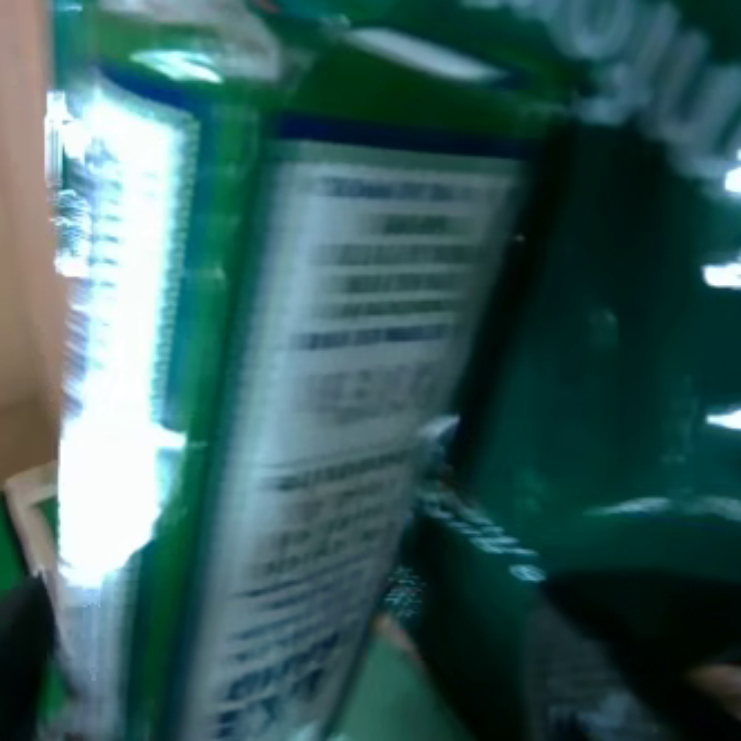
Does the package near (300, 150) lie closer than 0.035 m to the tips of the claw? No.
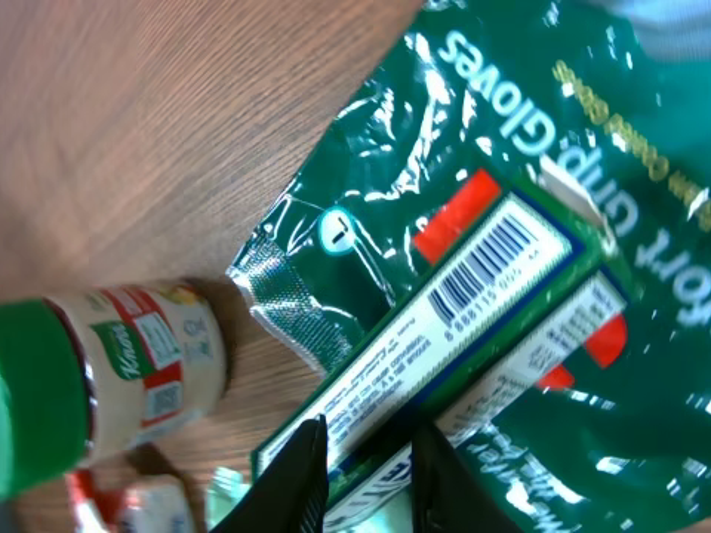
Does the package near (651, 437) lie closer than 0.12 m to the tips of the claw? Yes.
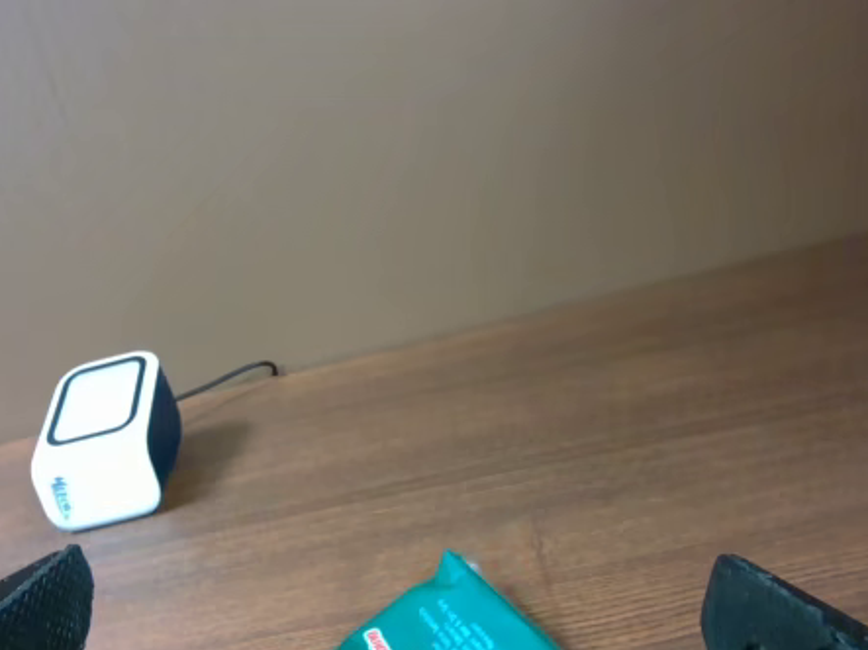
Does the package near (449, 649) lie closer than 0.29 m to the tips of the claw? Yes.
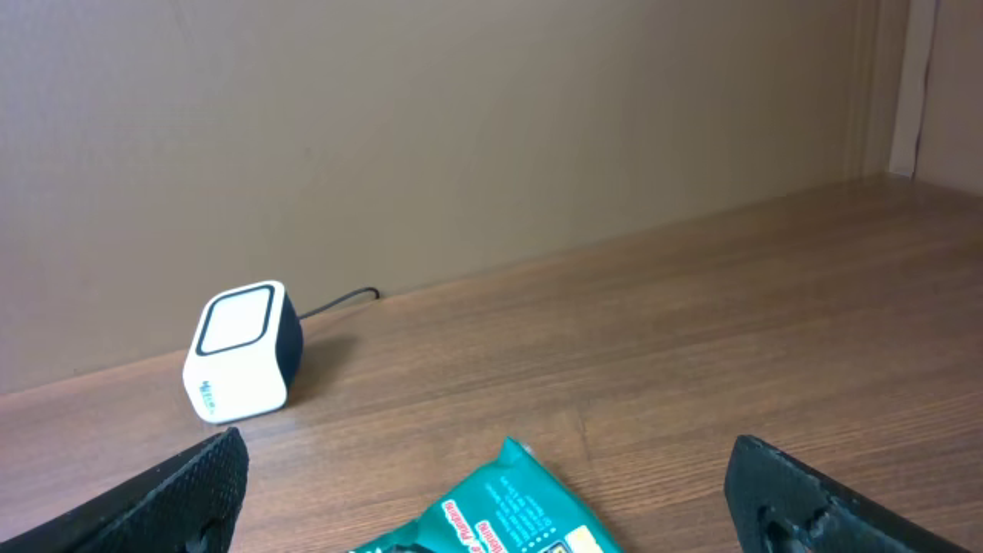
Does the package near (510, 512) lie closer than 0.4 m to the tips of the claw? Yes.
